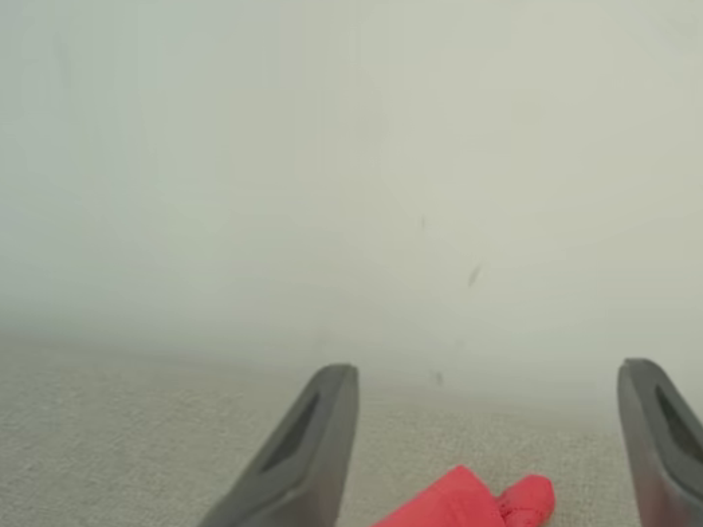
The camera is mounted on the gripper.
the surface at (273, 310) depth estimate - 51.5 cm
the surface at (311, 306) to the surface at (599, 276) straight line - 21.0 cm
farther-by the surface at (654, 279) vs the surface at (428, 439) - 8.2 cm
